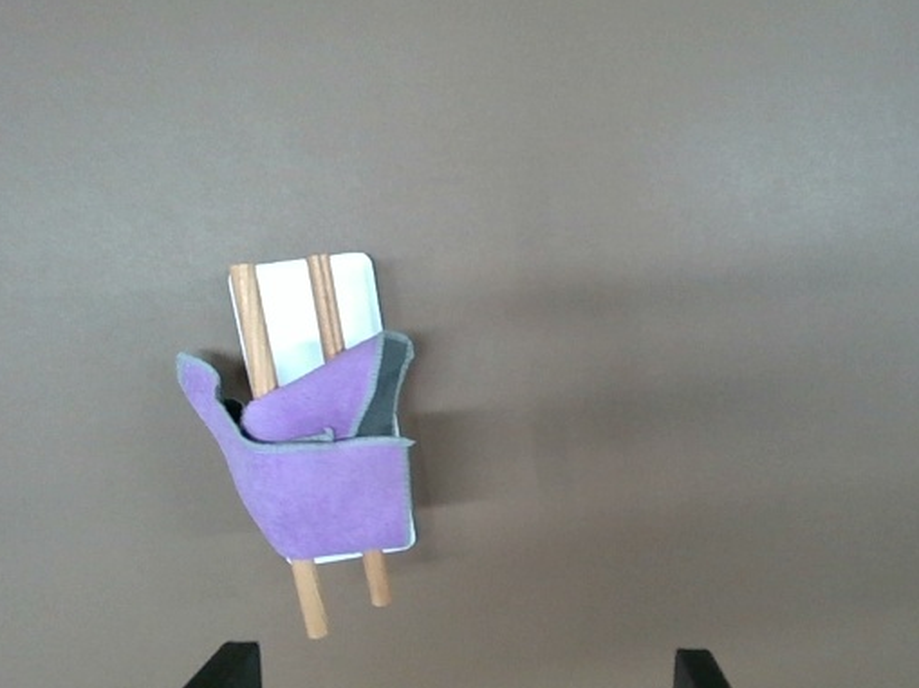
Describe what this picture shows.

A purple cloth with grey edging is draped over two wooden sticks and a white rectangular object on a plain surface, with two dark gripper fingertips at the bottom edge.

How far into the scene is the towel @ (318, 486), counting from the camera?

Roughly 0.420 m.

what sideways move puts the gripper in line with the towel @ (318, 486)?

0.107 m left, approximately.

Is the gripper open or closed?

The gripper is open.

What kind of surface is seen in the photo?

It is a plain, smooth, grey-brown surface.

